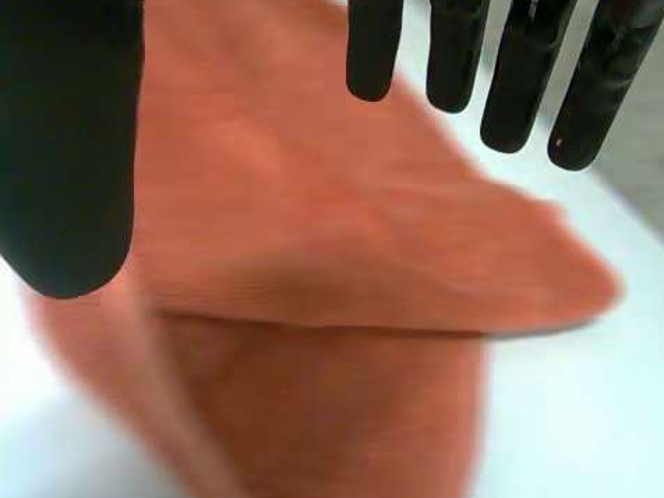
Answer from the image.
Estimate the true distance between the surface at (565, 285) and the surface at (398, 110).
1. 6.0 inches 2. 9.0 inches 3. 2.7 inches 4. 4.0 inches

2

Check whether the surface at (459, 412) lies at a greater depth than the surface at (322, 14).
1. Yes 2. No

2

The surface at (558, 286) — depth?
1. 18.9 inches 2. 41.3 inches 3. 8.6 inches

1

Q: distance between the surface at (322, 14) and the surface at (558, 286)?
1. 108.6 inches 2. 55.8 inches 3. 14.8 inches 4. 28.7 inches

3

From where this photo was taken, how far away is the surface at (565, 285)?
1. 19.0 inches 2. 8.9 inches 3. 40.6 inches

1

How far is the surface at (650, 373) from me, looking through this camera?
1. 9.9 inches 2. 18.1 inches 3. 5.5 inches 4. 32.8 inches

2

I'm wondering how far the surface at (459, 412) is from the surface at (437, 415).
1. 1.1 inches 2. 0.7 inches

2

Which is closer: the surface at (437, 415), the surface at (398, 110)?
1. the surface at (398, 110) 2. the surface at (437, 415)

2

